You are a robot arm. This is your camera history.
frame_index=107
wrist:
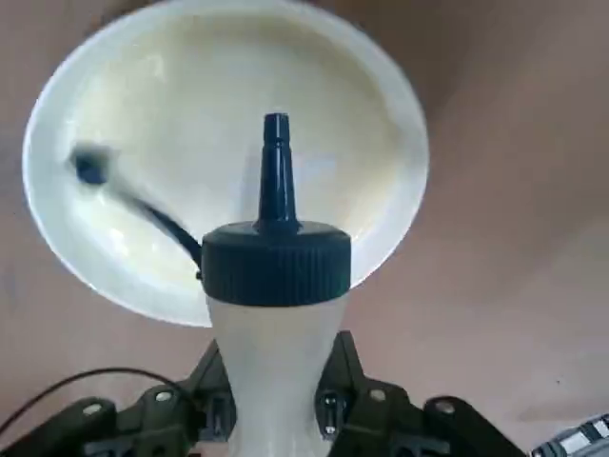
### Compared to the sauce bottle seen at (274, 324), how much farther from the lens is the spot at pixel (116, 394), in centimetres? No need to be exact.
21

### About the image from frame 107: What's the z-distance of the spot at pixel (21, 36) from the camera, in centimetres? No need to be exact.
13

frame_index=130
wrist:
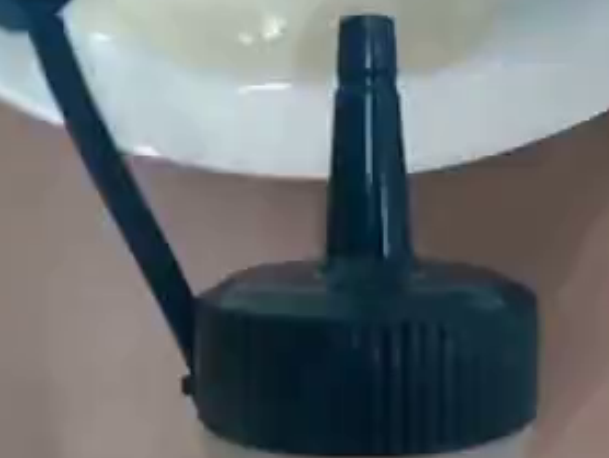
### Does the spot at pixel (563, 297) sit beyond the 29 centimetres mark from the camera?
No

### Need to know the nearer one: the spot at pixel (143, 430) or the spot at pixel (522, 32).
spot at pixel (522, 32)

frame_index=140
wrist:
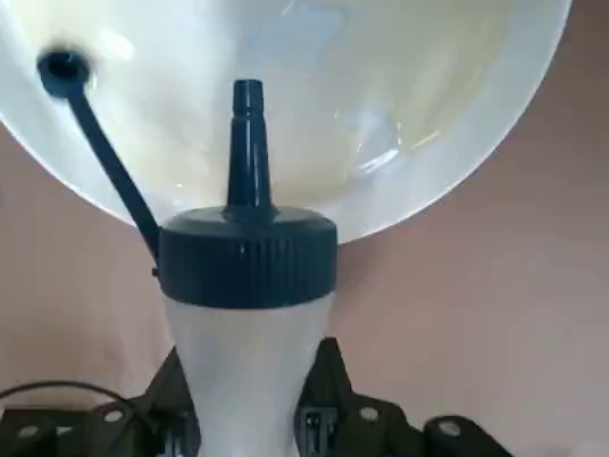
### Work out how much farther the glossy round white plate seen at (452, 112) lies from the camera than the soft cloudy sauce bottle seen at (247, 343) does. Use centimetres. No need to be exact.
7

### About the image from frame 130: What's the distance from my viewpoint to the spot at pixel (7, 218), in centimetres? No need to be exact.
22

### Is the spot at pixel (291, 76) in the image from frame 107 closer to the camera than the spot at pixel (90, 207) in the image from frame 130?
Yes

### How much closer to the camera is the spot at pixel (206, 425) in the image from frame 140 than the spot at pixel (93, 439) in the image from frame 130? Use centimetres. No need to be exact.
18

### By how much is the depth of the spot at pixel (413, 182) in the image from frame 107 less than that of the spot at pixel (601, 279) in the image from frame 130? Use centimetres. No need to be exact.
3

